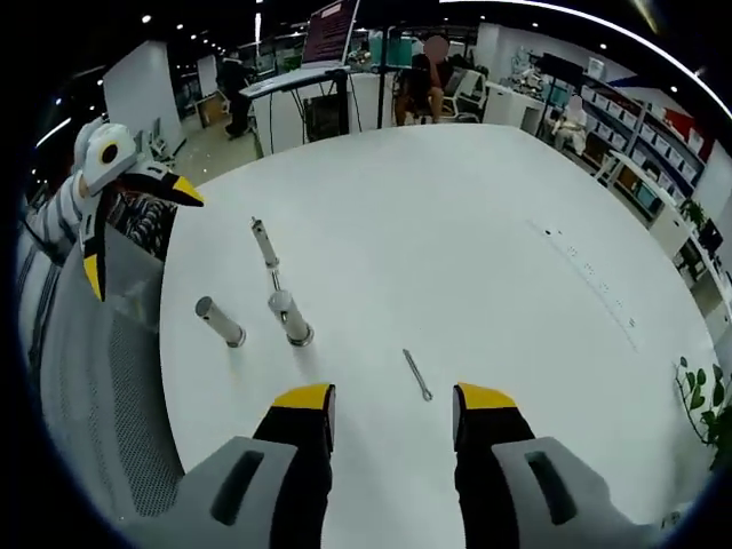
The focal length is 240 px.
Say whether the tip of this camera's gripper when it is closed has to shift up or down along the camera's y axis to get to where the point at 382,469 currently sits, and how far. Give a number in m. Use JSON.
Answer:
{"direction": "down", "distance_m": 0.090}

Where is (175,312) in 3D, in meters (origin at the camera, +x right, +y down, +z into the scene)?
(-0.260, 0.041, 0.224)

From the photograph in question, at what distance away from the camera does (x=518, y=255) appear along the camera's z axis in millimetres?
293

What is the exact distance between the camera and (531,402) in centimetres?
18.1

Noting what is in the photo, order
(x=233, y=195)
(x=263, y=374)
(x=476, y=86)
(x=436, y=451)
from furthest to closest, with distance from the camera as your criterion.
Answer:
(x=476, y=86) → (x=233, y=195) → (x=263, y=374) → (x=436, y=451)

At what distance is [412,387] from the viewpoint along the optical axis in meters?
0.20

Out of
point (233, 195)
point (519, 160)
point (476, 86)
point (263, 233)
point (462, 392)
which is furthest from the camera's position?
point (476, 86)

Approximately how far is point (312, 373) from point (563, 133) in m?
4.17

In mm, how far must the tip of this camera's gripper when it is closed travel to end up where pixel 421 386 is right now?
81

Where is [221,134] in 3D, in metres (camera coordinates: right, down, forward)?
(-2.606, -2.379, 2.783)

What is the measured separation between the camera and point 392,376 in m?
0.20

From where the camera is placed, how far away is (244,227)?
314mm

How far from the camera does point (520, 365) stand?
0.20m

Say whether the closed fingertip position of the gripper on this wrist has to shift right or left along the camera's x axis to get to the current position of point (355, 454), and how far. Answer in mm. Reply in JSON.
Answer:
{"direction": "left", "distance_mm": 25}

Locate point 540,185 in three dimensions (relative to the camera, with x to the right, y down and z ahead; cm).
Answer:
(35.6, -21.1, 42.8)

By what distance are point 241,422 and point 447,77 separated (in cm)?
265.0

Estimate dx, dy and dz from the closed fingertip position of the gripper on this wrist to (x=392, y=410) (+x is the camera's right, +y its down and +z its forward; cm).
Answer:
(0.6, 4.7, 5.7)

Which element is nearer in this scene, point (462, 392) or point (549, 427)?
point (462, 392)

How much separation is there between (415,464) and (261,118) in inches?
83.65

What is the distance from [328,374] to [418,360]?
8.1 centimetres

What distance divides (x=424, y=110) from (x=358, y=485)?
2392mm

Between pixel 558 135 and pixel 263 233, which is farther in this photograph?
pixel 558 135

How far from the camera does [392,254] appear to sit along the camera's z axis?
0.28m

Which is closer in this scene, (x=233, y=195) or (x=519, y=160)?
(x=233, y=195)

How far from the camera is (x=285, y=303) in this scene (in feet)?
0.55

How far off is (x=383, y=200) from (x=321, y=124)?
228.9cm

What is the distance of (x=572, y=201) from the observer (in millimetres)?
409
